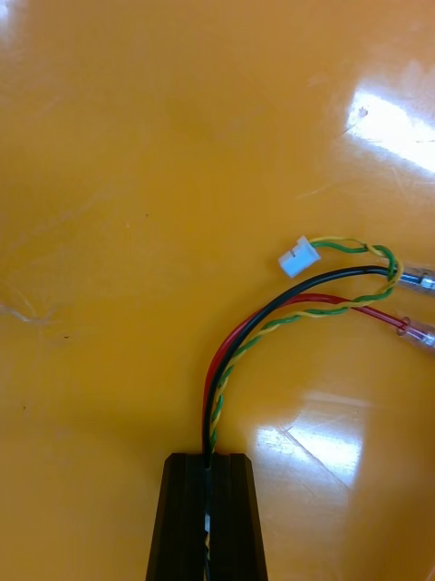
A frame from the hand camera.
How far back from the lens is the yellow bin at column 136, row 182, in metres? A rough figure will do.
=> About 0.08 m.
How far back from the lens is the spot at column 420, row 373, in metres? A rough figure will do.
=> About 0.10 m.
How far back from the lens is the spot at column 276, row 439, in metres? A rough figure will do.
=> About 0.10 m.
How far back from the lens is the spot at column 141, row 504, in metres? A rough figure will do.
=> About 0.10 m.
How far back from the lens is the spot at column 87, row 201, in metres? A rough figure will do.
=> About 0.08 m.
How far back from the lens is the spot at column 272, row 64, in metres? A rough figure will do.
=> About 0.07 m.
